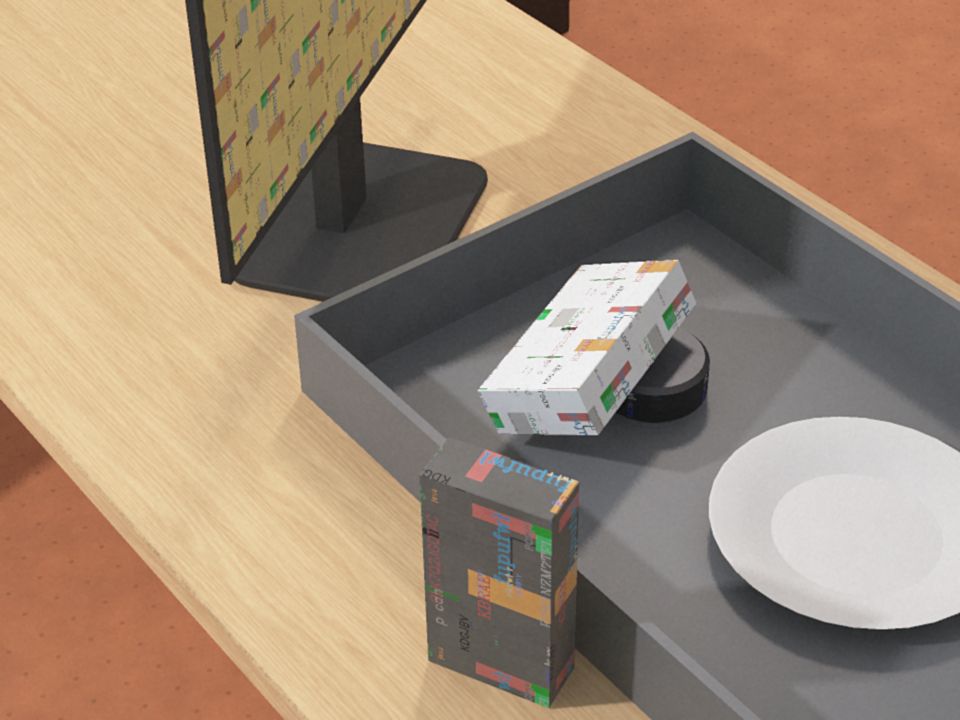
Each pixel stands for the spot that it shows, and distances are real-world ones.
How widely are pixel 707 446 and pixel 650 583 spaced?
147 mm

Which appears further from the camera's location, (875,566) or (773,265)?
(773,265)

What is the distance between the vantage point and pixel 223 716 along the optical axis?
1.995m

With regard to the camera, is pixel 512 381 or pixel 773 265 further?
pixel 773 265

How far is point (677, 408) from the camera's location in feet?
4.648

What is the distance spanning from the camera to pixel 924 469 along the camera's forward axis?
136.8cm

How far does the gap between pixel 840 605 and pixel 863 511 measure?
0.333 feet

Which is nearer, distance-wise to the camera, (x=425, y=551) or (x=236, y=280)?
(x=425, y=551)

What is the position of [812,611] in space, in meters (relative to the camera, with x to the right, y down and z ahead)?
(0.220, 0.166, 1.255)

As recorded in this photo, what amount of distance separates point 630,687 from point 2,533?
3.881ft

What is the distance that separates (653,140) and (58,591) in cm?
88.3

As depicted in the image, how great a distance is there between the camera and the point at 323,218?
5.255 ft

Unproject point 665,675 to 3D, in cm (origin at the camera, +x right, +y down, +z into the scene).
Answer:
(11.5, 19.5, 117.5)

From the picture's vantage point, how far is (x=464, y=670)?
4.071 ft

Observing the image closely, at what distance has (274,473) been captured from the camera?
4.577ft

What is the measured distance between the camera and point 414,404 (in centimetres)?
144.7

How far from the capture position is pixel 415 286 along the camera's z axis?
1.473 meters

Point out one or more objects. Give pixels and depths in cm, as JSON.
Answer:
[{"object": "monitor", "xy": [296, 113], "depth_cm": 141.9}, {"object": "box", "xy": [588, 349], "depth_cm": 136.1}]
